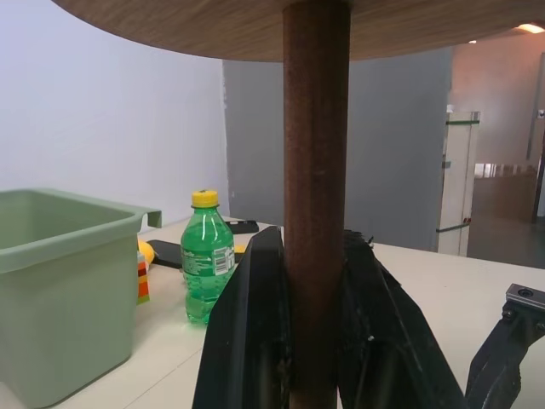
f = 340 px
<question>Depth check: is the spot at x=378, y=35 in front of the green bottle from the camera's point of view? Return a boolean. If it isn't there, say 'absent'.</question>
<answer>true</answer>
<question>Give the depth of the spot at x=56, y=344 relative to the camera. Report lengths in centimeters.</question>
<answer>27.2 cm</answer>
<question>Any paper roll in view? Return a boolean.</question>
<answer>false</answer>
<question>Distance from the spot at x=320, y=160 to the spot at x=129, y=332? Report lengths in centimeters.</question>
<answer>33.8 cm</answer>
